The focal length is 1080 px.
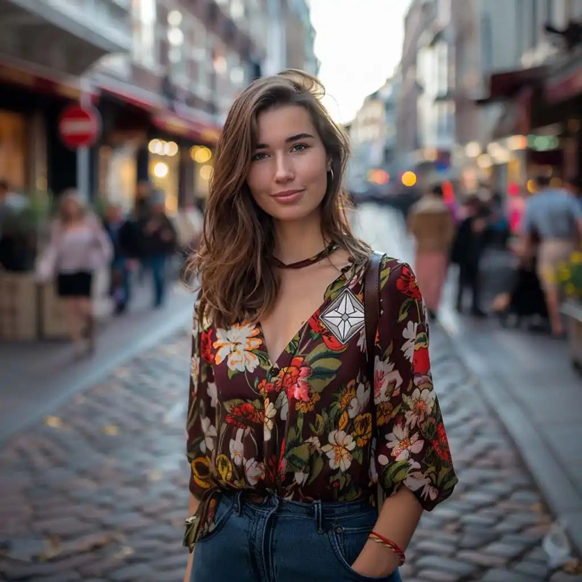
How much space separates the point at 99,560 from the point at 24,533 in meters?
0.59

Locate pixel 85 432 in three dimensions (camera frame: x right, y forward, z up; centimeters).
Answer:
(-143, 753, -98)

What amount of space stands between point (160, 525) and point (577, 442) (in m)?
2.98

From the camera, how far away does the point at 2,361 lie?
10.8 metres

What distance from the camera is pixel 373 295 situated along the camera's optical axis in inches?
81.7

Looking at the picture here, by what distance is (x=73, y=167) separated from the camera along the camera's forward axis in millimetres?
19781

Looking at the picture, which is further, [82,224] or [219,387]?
[82,224]

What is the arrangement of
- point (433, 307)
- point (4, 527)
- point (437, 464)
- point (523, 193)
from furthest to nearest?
point (523, 193)
point (433, 307)
point (4, 527)
point (437, 464)

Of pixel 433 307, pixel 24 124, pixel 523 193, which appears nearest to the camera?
pixel 433 307

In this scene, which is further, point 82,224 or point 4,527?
point 82,224

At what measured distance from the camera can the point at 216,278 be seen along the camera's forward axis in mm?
2260

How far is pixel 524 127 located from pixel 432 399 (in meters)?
15.7

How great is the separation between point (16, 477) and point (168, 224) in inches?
412

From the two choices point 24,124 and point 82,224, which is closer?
point 82,224

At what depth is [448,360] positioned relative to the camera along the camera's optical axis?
1094cm

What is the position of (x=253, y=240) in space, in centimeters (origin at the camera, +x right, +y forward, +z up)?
(-8, 226, 11)

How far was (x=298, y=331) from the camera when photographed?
2.11 m

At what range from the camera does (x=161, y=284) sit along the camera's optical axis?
16.6 metres

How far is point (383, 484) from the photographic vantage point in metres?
2.08

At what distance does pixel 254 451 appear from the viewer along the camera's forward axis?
6.85 feet

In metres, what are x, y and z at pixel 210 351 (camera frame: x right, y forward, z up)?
(-0.17, 2.23, -0.12)

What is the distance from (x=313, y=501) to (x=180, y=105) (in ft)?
94.3

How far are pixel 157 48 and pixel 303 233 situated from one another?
26274 millimetres
